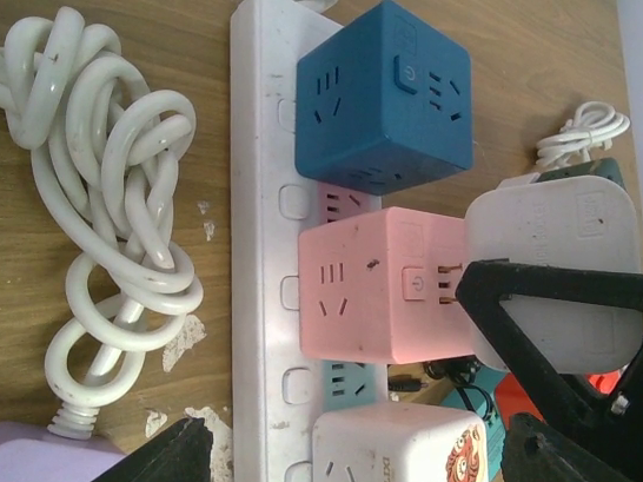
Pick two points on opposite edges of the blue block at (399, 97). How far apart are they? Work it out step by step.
True size ≈ 8.0 cm
Endpoints: (297, 97), (470, 97)
Apparent size = 470 − 297 = 173 px
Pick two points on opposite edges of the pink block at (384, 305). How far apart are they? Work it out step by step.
True size ≈ 5.7 cm
Endpoints: (379, 211), (387, 362)
Apparent size = √((387 − 379)² + (362 − 211)²) = 151 px
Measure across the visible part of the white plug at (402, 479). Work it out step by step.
True size ≈ 7.5 cm
Endpoints: (313, 479), (488, 479)
Apparent size = 488 − 313 = 175 px
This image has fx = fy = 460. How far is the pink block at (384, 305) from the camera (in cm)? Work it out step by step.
Distance = focal length × true size / apparent size = 460 × 5.7 / 151 = 17.4 cm
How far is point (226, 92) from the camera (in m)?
0.229
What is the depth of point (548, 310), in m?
0.153
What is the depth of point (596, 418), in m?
0.134
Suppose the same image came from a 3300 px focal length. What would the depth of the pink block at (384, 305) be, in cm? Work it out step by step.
Distance = focal length × true size / apparent size = 3300 × 5.7 / 151 = 124.6 cm
